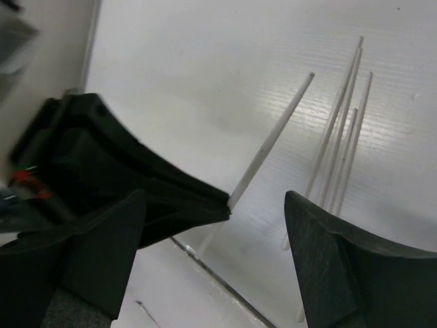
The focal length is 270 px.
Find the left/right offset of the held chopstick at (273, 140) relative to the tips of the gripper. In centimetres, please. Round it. right: 6 cm
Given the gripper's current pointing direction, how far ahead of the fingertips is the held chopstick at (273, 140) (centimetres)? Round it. approximately 14 cm
